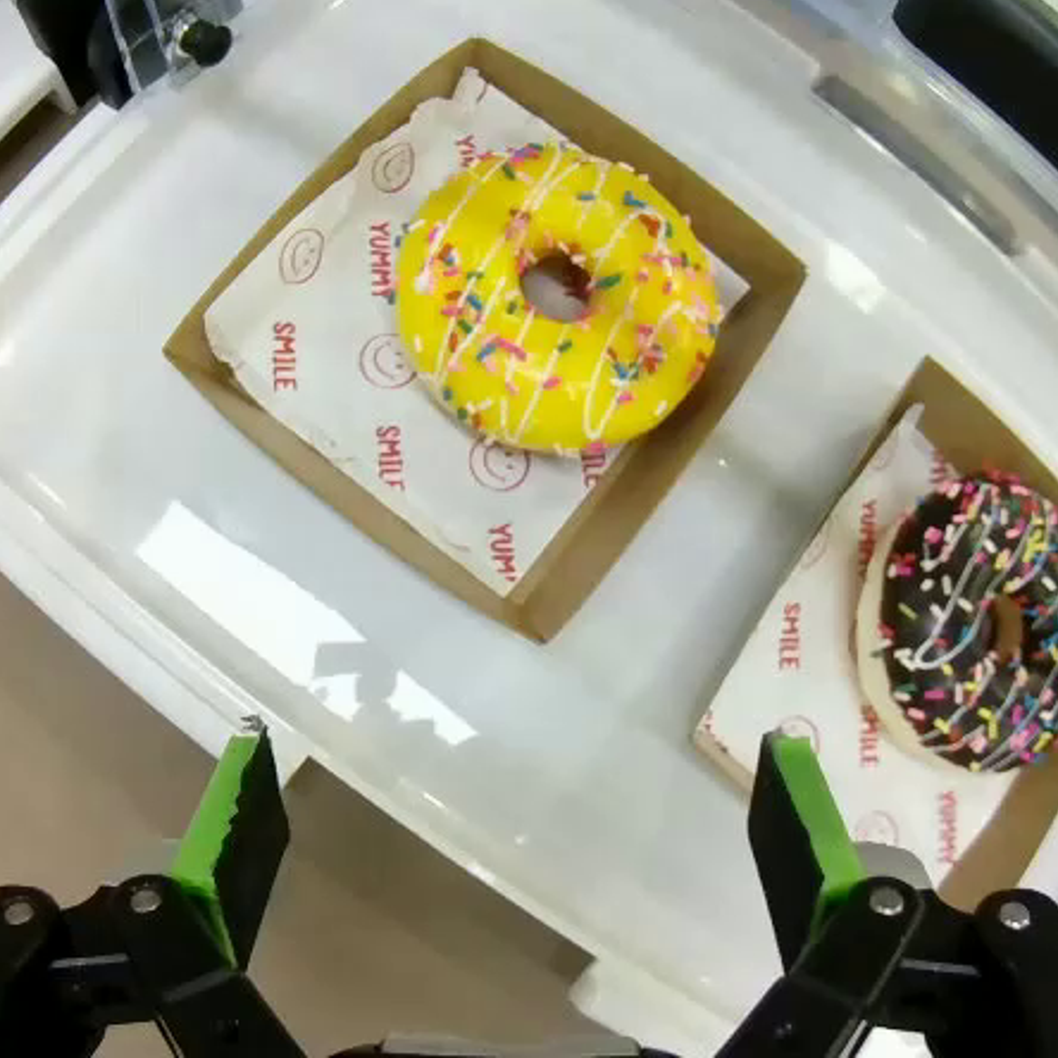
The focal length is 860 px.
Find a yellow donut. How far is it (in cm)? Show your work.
Pixel: (532, 380)
Endpoints: (440, 188), (666, 414)
Size in pixels = √((666 − 440)² + (414 − 188)²) = 320 px
Real size ≈ 9.1 cm
Depth = focal length × real size / size in pixels = 860 × 9.1 / 320 = 24.5 cm
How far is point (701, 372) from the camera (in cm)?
24.0
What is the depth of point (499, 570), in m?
0.251
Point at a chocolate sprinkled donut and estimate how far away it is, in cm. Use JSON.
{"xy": [978, 604], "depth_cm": 22.3}
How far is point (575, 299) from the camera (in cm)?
24.6
